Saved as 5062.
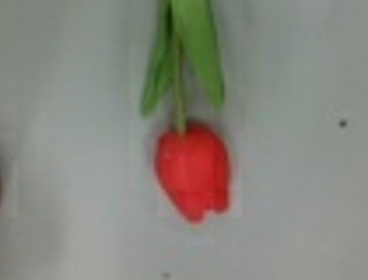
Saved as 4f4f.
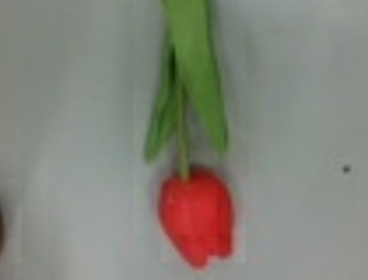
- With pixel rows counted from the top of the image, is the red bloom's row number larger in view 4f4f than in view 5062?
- yes
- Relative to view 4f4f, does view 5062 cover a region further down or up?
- down
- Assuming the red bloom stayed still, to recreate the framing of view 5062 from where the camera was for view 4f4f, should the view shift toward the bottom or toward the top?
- toward the bottom
